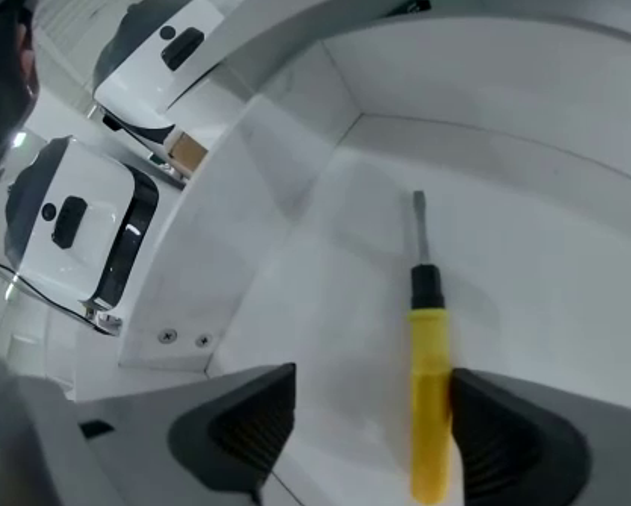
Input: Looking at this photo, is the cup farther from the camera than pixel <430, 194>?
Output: I can't find the cup in this picture.
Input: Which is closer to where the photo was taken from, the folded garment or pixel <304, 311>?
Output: I can't spot any folded garment.
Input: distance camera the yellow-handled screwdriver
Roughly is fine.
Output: 4 in.
